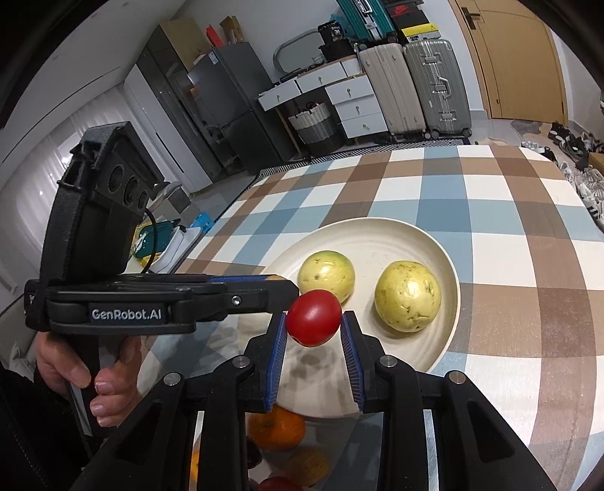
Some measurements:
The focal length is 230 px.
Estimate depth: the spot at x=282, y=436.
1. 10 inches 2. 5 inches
2. 5 inches
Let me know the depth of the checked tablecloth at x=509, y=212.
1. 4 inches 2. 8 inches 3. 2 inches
2. 8 inches
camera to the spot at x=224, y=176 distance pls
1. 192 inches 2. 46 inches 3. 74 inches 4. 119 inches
4. 119 inches
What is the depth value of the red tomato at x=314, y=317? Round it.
4 inches
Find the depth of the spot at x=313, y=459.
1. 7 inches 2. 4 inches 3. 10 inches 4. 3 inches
2. 4 inches
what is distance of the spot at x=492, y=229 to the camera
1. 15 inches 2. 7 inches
2. 7 inches
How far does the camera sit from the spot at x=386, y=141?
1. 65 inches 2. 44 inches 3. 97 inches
1. 65 inches
